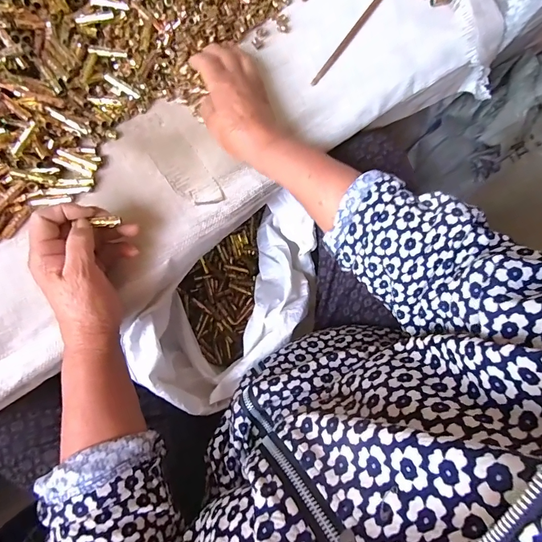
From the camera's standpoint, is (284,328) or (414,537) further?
(284,328)

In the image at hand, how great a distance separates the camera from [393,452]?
0.21 meters

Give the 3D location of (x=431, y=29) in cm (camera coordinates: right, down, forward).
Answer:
(19.5, -29.3, 44.1)

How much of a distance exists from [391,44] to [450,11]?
8.4 centimetres

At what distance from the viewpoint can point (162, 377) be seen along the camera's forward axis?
447mm

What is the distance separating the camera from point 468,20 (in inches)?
16.98

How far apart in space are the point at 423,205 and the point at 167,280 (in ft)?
0.86

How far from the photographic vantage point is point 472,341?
9.31 inches

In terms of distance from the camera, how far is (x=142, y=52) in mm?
393

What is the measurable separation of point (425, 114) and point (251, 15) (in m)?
0.41

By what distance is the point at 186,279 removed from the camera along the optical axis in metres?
0.59

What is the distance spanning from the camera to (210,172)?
0.39m

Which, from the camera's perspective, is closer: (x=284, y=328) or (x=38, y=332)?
(x=38, y=332)

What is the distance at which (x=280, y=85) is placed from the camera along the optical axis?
1.412ft

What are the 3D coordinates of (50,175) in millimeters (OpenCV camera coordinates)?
(-229, -99, 373)

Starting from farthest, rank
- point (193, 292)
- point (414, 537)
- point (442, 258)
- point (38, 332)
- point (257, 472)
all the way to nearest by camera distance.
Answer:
point (193, 292) → point (38, 332) → point (442, 258) → point (257, 472) → point (414, 537)

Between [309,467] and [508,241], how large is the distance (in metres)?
0.23

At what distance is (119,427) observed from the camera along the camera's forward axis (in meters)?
0.30

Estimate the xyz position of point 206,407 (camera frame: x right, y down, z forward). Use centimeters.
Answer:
(-7.8, 16.4, 44.3)

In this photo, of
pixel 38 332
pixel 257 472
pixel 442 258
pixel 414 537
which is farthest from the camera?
pixel 38 332

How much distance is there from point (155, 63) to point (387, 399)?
0.41 meters

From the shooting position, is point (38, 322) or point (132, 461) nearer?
point (132, 461)

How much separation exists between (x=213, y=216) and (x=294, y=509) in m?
0.27
